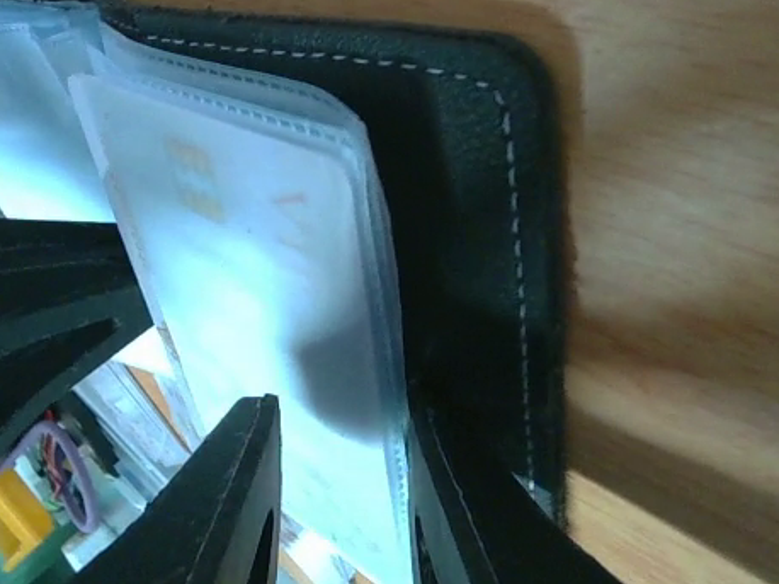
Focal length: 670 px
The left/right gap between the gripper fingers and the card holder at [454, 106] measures 0.011 m right.
